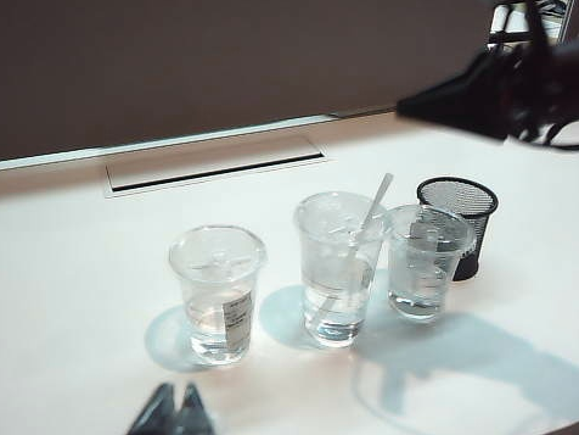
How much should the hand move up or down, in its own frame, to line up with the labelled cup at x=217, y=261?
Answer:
242 mm down
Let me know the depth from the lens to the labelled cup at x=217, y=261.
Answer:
about 529 mm
